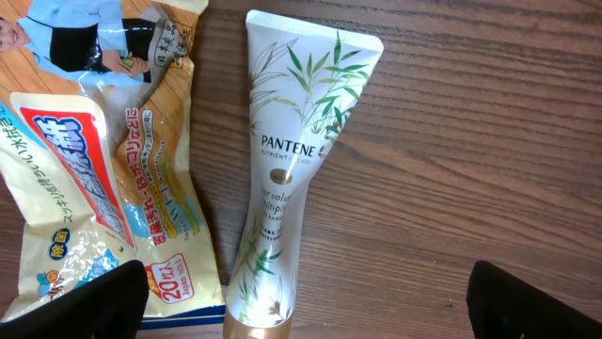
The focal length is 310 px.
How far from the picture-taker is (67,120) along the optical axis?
0.470 ft

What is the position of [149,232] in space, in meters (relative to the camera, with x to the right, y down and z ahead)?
(-0.088, 0.035, 0.174)

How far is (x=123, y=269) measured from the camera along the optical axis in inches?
3.34

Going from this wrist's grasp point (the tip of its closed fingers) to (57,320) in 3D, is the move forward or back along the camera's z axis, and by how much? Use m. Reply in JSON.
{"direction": "back", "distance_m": 0.033}

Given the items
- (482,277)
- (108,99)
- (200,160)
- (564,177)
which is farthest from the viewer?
(564,177)

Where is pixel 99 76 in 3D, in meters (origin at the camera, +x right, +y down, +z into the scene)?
(-0.094, -0.043, 0.140)

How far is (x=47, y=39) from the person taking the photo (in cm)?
13.4

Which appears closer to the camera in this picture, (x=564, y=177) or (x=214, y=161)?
(x=214, y=161)

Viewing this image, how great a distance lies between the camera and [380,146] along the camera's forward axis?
0.216 meters

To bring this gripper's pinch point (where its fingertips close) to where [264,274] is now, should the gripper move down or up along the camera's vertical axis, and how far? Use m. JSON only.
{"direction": "down", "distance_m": 0.026}

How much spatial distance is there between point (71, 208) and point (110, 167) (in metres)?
0.070

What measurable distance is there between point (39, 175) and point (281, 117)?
0.148 m

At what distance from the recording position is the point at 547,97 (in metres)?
0.215

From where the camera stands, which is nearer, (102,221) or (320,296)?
(102,221)

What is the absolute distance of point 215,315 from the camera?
0.224 metres

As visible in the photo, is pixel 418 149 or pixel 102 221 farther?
pixel 418 149

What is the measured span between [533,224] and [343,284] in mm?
164

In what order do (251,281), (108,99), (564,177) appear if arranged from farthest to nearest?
(564,177)
(251,281)
(108,99)

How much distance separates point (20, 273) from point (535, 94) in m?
0.365

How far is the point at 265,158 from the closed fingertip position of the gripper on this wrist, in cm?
8.3

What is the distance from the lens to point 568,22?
200 millimetres

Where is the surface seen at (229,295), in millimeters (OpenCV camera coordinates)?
(-47, 82, 200)

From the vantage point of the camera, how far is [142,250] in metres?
0.180

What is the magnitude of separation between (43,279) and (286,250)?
0.500ft

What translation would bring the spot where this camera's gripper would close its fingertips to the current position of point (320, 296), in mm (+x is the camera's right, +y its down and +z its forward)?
(16, 71, 158)

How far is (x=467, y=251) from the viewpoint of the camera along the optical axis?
252 millimetres

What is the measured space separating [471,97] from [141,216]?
22.4cm
